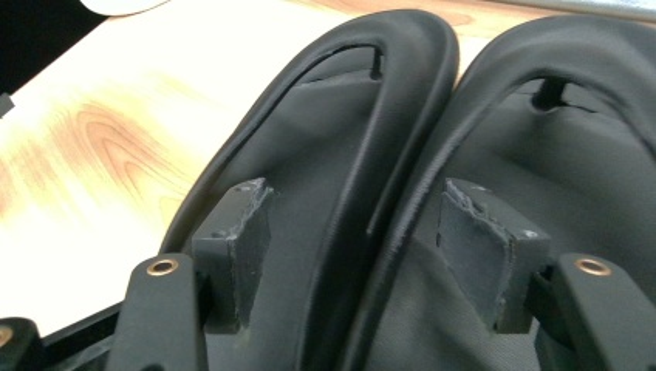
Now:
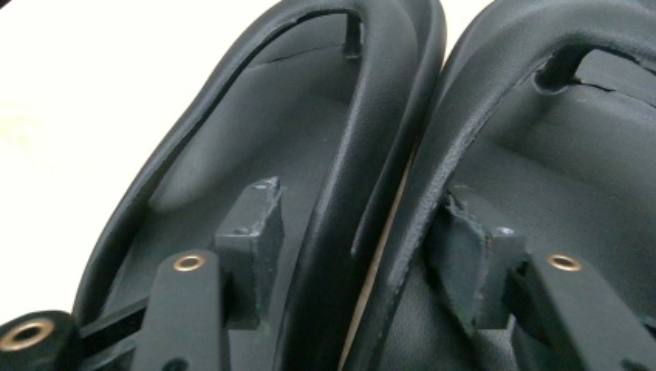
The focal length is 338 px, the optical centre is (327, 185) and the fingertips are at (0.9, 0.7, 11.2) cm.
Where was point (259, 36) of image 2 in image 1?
[303, 64]
